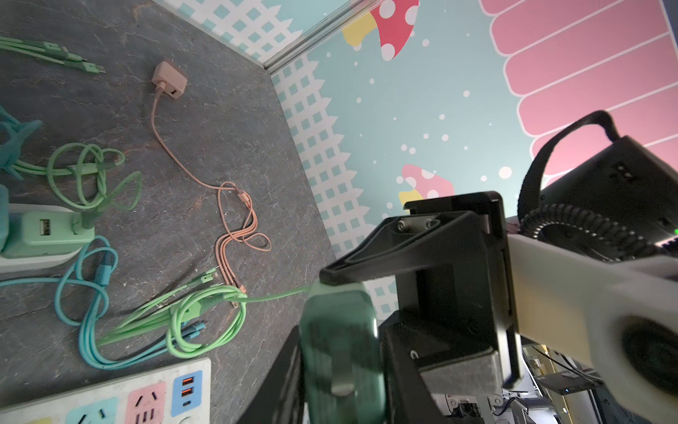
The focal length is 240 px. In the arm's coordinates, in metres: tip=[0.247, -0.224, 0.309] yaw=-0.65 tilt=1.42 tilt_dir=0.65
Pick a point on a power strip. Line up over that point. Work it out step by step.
Power strip: at (166, 395)
Spot straight below the gripper: (17, 411)
Error right in the image ≈ 0.097 m
Error up in the image ≈ 0.020 m
Image right, in the arm's axes = (cos(yaw), sin(yaw)) = (cos(-0.65), sin(-0.65)) = (0.796, -0.605)
Image up, in the arm's axes = (-sin(yaw), cos(yaw)) = (0.605, 0.796)
Move = error right × image right + error up × image up = 0.097 × (0.796, -0.605) + 0.020 × (0.605, 0.796) = (0.089, -0.043) m
Goal = tip + move = (0.247, -0.224) + (0.089, -0.043) = (0.336, -0.267) m
Distance to move = √(0.089² + (-0.043)²) = 0.099 m
Lined up before the move (within 0.02 m)? 0.099 ≥ 0.02, so no
